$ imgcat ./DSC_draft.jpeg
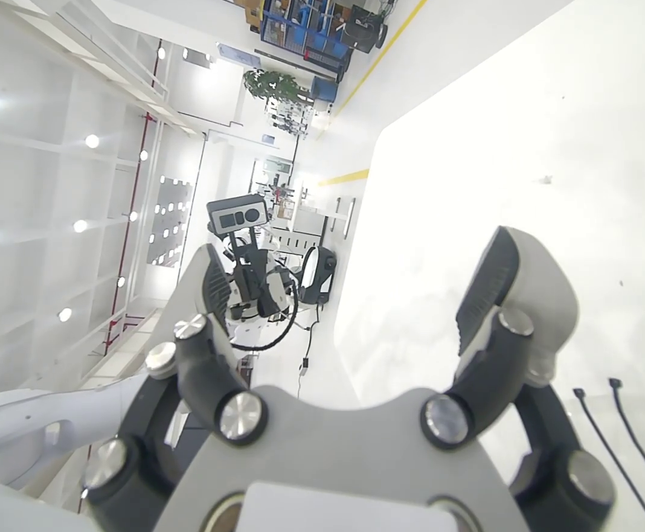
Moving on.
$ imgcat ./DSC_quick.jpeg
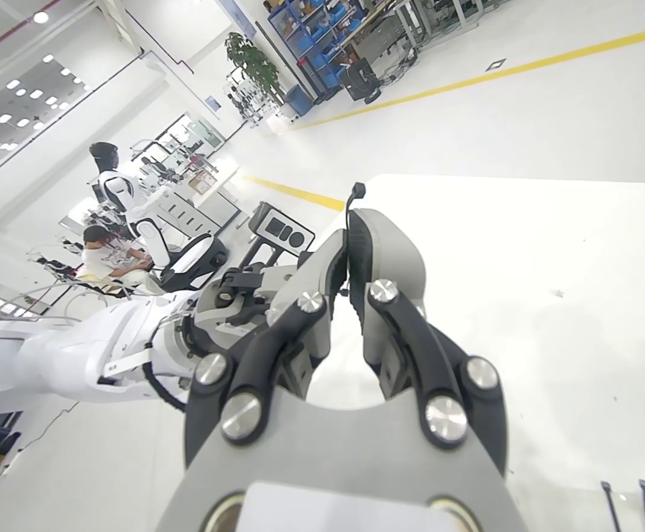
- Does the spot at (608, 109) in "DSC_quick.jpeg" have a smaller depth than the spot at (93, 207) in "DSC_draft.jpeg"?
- Yes
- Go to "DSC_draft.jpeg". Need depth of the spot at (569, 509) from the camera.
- About 0.2 feet
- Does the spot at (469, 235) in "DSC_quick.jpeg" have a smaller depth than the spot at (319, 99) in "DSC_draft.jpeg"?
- Yes
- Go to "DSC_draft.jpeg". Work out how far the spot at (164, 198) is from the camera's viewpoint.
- About 21.5 feet
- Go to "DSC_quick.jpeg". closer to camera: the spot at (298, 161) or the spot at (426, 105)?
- The spot at (426, 105)
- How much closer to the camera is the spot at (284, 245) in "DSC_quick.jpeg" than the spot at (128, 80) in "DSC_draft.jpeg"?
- 14.7 feet
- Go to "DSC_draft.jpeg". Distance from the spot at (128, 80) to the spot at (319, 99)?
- About 11.4 feet
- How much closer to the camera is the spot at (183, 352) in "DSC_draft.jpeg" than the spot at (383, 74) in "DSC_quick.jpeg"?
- 10.3 feet
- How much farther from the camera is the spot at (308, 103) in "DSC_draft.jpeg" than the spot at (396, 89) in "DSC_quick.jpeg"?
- 6.9 feet
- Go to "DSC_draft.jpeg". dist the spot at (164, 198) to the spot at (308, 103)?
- About 13.5 feet
